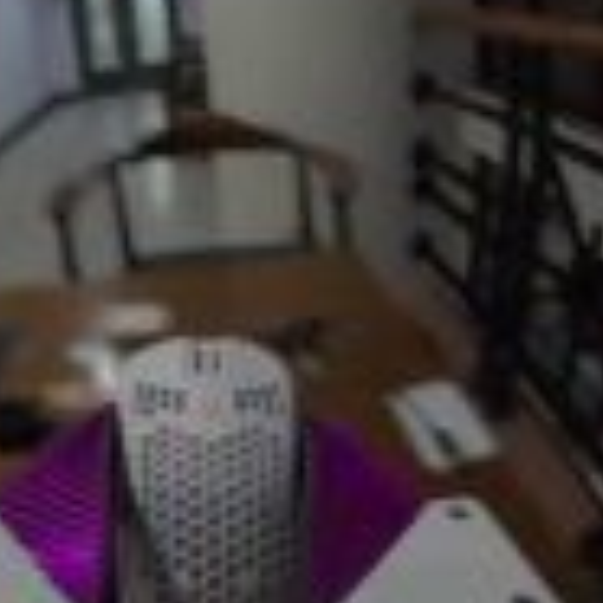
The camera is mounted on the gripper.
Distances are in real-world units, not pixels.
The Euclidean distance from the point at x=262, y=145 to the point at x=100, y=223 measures 6.3 feet.
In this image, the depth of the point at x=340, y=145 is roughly 5.1 feet.
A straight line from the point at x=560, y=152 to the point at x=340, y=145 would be 2.3 feet long.
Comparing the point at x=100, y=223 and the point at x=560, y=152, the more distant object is the point at x=100, y=223.
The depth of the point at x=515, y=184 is 3.7 feet.
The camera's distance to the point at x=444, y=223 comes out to 5.7 feet.
